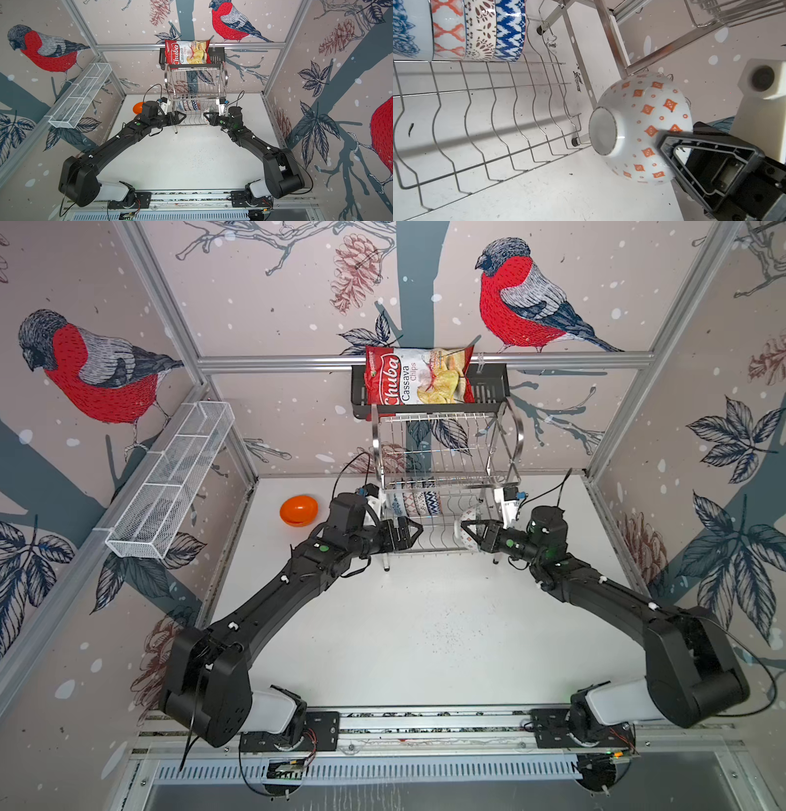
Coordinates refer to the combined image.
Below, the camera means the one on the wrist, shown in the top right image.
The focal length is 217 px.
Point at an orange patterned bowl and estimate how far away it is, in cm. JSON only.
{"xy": [630, 117], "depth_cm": 19.8}
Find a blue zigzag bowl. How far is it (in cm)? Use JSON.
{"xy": [510, 6], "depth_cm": 22.3}
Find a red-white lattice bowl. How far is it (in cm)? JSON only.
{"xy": [443, 3], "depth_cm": 17.9}
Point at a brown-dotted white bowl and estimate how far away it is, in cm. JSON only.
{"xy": [476, 6], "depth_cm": 20.1}
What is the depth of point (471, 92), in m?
0.314
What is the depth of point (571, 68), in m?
0.489
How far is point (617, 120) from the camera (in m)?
0.201
